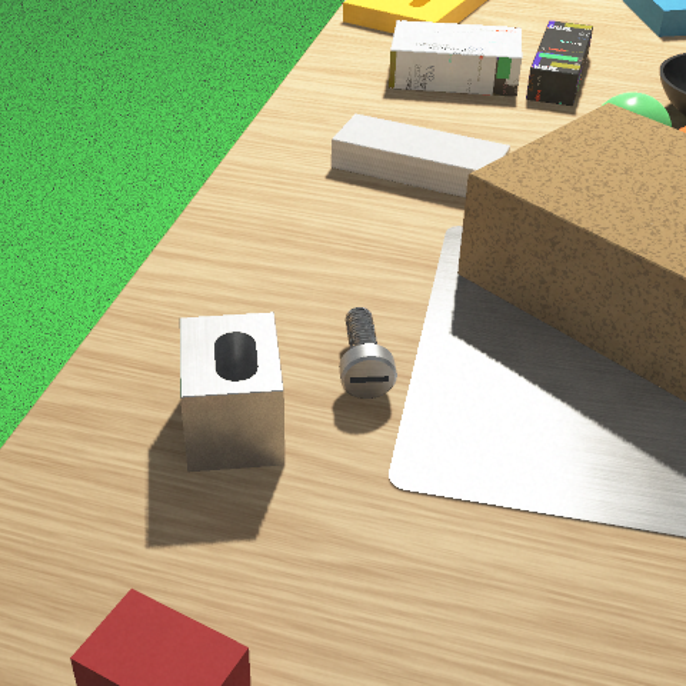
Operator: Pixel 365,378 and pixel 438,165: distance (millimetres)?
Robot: 226
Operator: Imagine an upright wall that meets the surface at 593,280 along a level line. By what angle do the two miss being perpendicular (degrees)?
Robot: 90
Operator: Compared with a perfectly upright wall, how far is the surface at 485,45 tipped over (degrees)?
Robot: 90
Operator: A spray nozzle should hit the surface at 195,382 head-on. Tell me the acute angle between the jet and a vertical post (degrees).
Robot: 0
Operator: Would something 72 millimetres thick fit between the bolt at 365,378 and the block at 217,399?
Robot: no
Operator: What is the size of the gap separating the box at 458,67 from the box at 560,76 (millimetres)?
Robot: 8
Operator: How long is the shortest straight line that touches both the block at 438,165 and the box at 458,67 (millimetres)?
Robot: 97
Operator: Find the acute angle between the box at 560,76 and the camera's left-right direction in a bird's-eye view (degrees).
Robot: 73
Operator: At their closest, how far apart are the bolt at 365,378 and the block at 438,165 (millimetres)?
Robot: 174
